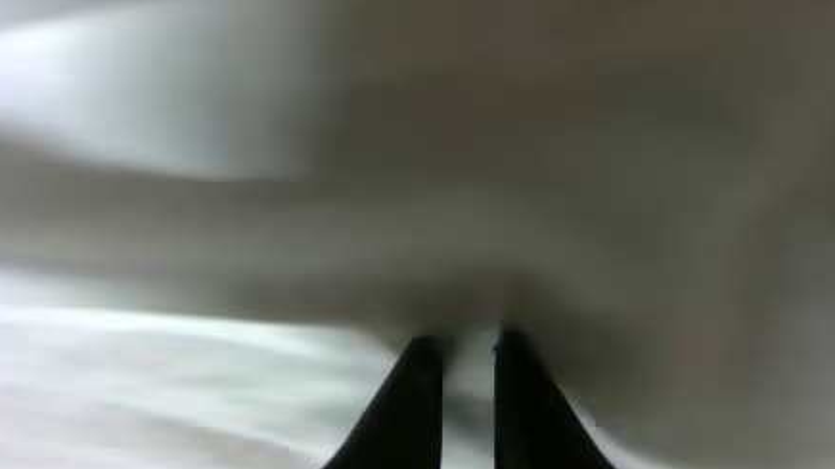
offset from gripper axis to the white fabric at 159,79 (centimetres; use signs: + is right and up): (-4.1, 4.6)
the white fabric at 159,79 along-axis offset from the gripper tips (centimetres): 0.8
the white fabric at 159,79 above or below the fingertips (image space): above
